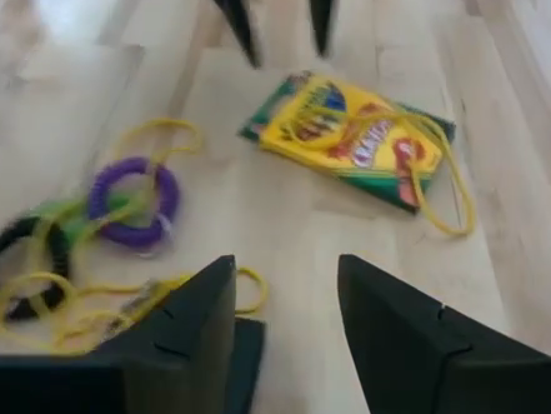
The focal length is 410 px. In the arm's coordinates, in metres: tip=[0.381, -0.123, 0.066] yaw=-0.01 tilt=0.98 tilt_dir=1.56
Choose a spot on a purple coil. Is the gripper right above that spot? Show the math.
Purple coil: at (138, 238)
Where the gripper would land: (278, 354)
Gap right in the image ≈ -0.068 m
Gap up in the image ≈ 0.053 m
Image right, in the arm's axes = (cos(yaw), sin(yaw)) = (cos(-0.01), sin(-0.01)) = (1.000, -0.010)
Image up, in the arm's axes = (-sin(yaw), cos(yaw)) = (0.010, 1.000)
Move = gap right * image right + gap up * image up = -0.068 * (1.000, -0.010) + 0.053 * (0.010, 1.000) = (-0.067, 0.054) m
Goal = tip + move = (0.381, -0.123) + (-0.067, 0.054) = (0.314, -0.069) m
Distance to move = sqrt((-0.067)^2 + 0.054^2) = 0.086 m
Lined up (within 0.02 m)? 0.086 >= 0.02, so no
